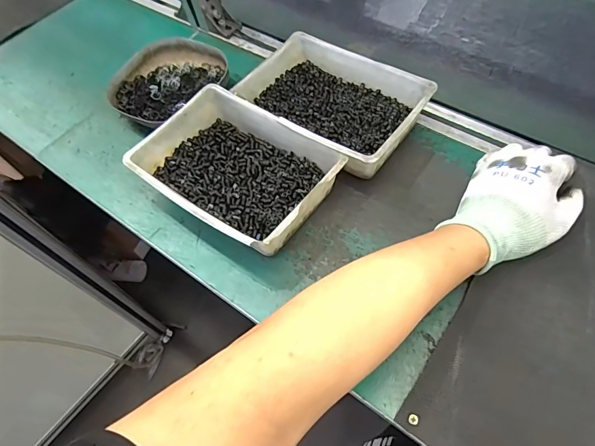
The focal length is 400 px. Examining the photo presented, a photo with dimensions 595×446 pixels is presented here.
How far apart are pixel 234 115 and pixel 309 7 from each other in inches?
10.83

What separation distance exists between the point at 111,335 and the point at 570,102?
3.033 feet

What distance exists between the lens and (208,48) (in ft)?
1.825

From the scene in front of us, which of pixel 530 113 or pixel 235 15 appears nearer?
pixel 530 113

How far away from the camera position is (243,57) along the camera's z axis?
588 millimetres

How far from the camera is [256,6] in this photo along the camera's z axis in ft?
2.107

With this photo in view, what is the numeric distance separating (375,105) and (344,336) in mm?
325

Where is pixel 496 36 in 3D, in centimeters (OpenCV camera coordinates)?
(28.4, -26.6, 55.2)

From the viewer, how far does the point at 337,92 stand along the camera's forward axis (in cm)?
50.6

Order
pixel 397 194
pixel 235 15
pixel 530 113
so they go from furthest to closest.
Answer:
pixel 235 15 > pixel 530 113 > pixel 397 194

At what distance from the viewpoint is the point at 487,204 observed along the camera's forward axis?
0.356 m

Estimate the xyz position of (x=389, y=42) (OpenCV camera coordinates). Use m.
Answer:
(0.133, -0.258, 0.566)

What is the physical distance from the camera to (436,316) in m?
0.362

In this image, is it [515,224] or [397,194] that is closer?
[515,224]

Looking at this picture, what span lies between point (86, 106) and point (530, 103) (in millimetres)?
586

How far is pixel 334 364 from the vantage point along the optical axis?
239 mm

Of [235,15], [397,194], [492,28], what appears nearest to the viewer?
[397,194]

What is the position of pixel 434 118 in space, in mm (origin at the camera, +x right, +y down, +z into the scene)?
(170, -129, 485)

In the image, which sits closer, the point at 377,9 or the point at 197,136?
the point at 197,136

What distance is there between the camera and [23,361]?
771 mm

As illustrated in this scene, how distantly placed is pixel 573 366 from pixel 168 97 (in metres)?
0.546

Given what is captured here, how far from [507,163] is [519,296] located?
125mm

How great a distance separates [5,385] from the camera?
29.92 inches
